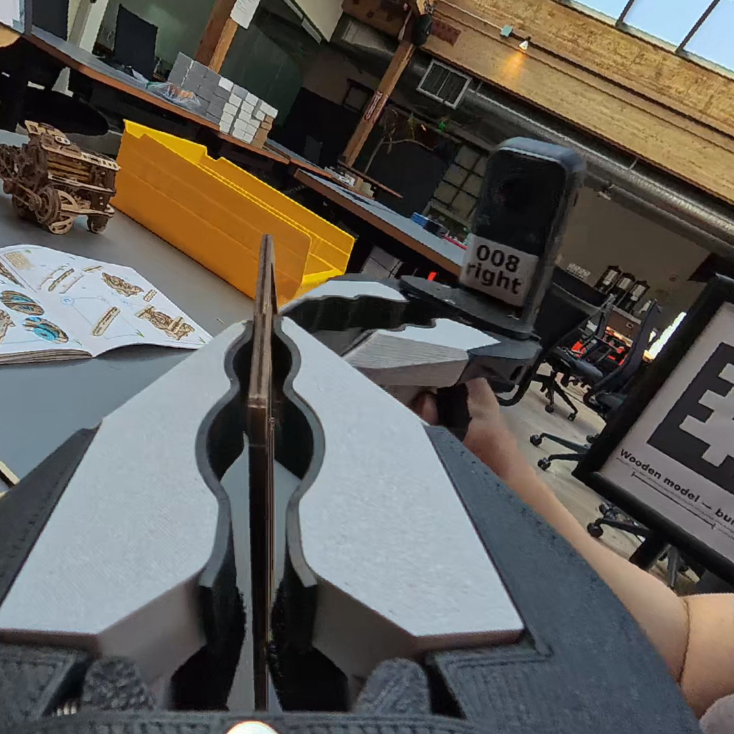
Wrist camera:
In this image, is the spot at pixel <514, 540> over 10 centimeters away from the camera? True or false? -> False
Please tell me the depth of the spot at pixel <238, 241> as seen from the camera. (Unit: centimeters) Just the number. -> 63.7
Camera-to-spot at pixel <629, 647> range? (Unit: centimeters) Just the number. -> 6.9
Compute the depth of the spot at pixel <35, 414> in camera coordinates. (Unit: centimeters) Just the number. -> 27.4
